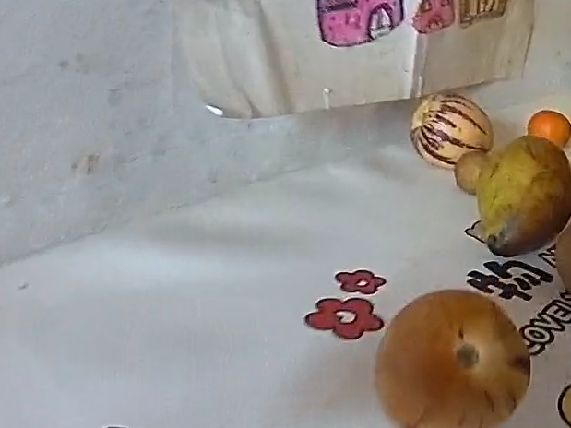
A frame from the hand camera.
Tell me the width of the pale striped melon in the real world. I need it in inches. Format: JSON -> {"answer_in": 2.0}
Which one is closer up, the round tan-orange fruit at x=451, y=368 or the pale striped melon? Format: JSON -> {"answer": "round tan-orange fruit"}
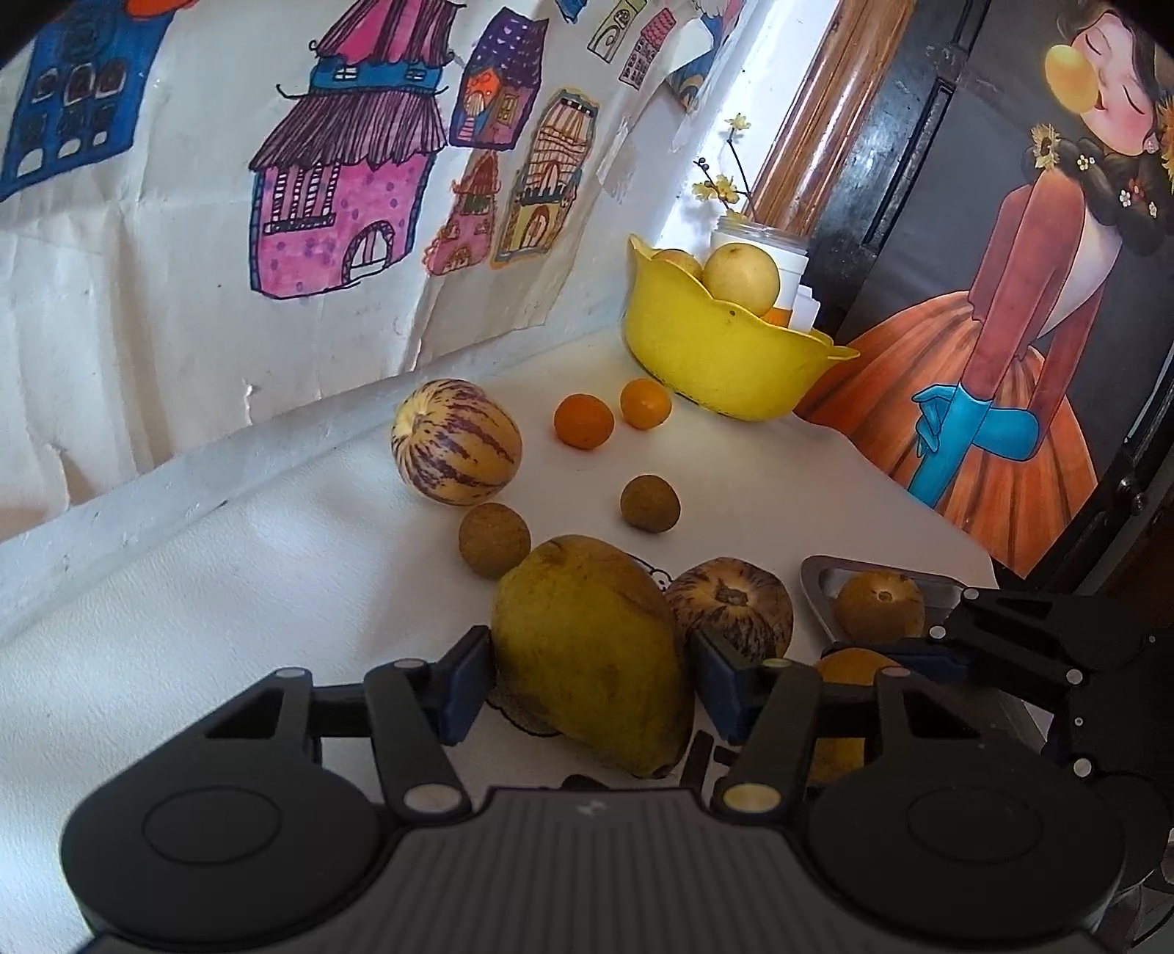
Which one is closer up, the pale round fruit at x=739, y=273 or the pale striped melon? Format: JSON -> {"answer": "pale striped melon"}
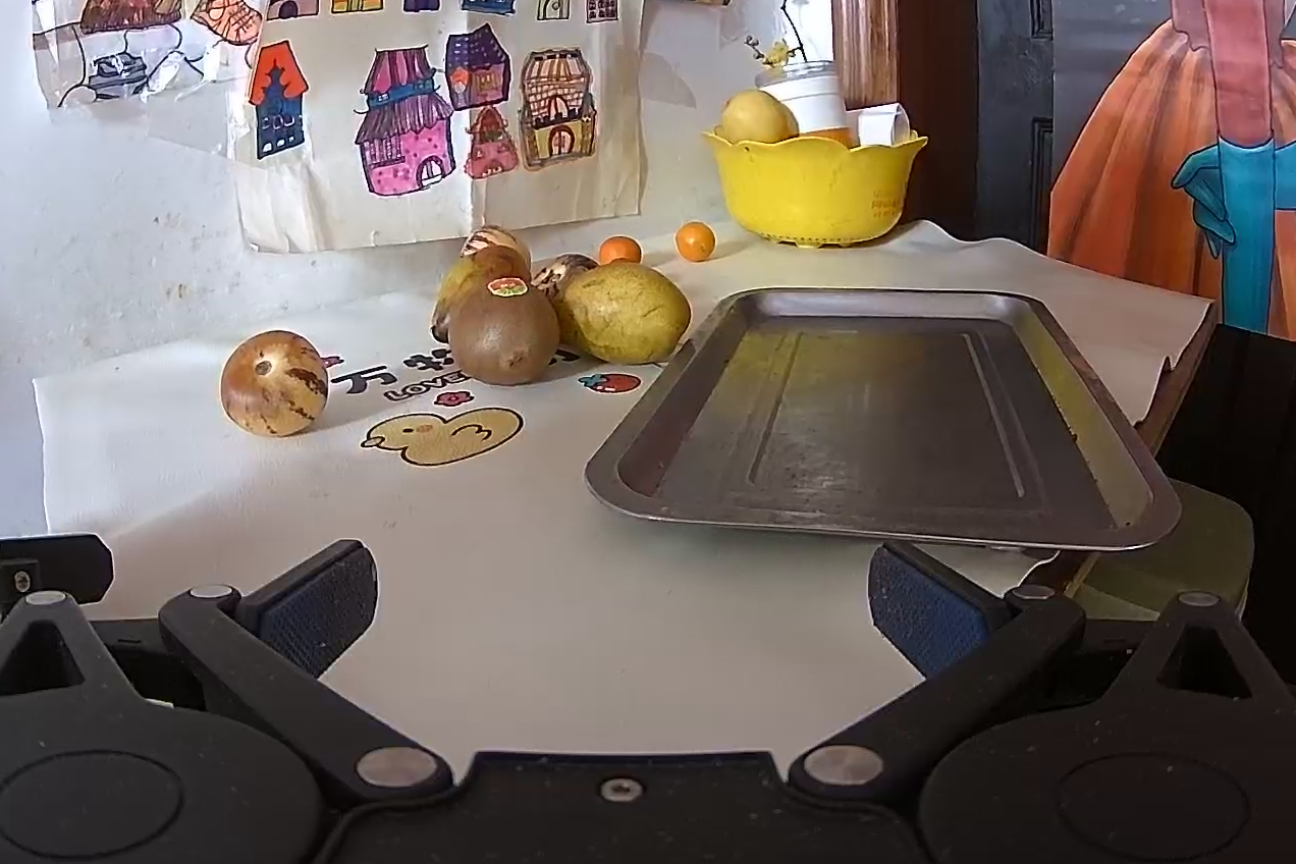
Which one is closer up, the yellow-green fruit at x=622, y=312 or the yellow bowl? Format: JSON -> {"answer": "yellow-green fruit"}
